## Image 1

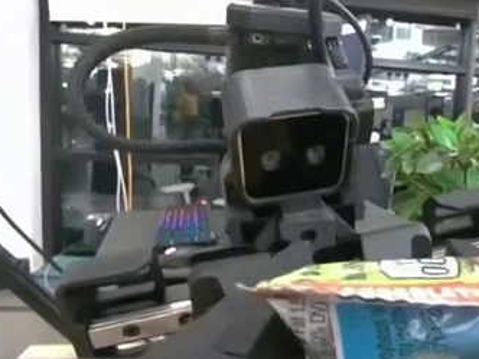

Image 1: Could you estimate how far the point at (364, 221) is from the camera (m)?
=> 0.20
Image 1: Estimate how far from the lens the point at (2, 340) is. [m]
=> 2.81
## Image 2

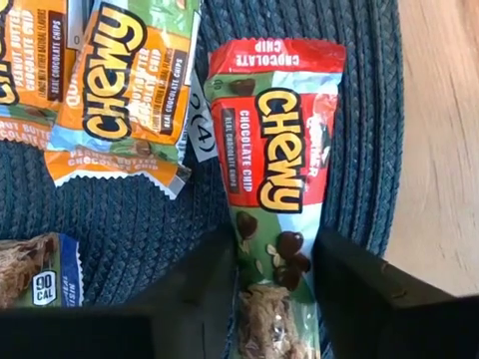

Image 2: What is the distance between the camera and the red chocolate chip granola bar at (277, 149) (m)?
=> 0.08
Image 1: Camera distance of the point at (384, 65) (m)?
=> 3.44
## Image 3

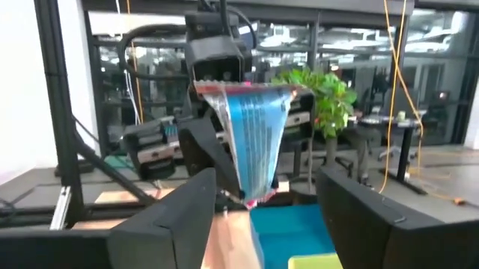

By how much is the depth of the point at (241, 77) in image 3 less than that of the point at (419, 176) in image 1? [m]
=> 0.31
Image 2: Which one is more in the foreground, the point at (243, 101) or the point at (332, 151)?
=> point at (243, 101)
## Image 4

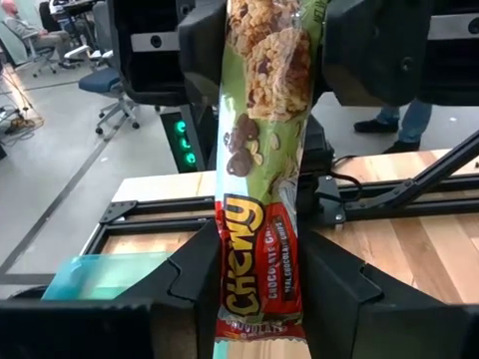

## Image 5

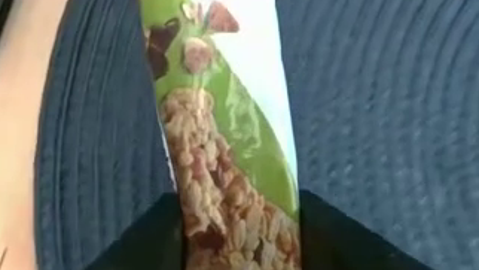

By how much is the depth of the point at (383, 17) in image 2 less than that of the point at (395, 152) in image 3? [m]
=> 3.40
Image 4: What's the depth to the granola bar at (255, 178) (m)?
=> 0.09
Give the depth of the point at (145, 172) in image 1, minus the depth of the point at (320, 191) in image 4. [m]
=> 3.29
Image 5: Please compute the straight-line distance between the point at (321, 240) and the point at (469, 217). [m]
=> 0.08
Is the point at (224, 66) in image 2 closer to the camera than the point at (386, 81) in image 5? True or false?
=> True
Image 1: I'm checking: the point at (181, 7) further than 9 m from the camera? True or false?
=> False
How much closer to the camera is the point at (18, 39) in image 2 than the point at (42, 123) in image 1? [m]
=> 3.90
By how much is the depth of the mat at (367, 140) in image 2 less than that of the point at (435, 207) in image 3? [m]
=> 2.29
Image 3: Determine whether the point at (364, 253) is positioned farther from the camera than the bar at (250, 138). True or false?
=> False
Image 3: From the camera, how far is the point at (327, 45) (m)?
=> 3.54
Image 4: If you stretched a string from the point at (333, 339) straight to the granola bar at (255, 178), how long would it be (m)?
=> 0.04
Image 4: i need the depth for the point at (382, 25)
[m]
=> 0.09
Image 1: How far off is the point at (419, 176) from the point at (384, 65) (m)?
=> 3.15
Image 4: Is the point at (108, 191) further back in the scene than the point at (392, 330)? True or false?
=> True
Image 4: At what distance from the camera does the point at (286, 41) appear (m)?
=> 0.08
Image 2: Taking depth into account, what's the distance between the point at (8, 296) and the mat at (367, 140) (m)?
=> 0.13
